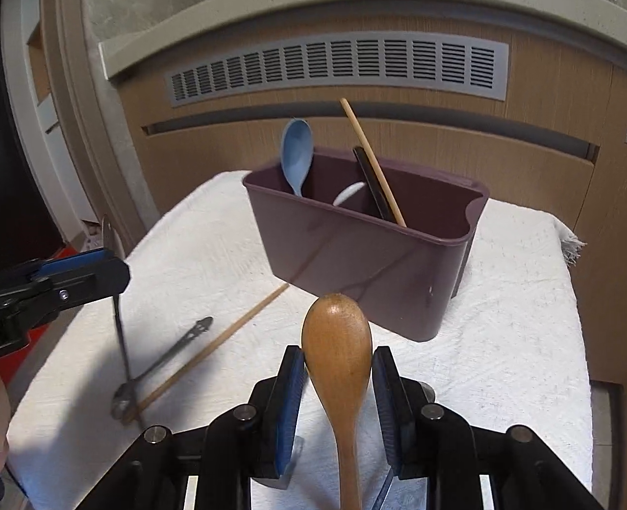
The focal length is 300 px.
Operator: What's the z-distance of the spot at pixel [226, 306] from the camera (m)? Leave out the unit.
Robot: 0.281
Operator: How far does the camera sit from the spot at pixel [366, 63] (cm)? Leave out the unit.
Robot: 34.5
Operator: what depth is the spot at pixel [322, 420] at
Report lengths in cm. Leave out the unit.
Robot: 18.5
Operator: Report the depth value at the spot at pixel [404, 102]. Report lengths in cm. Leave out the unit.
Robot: 35.9
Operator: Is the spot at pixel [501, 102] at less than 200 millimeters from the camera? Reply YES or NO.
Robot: NO
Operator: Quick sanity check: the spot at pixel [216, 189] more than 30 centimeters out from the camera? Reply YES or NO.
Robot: YES
